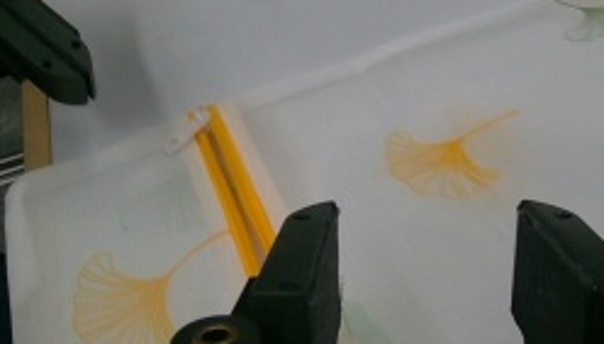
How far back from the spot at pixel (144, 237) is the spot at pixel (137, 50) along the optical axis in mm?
around 89 millimeters
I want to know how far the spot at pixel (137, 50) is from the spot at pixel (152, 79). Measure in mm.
around 28 millimeters
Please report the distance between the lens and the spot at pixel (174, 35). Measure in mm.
around 303 millimeters
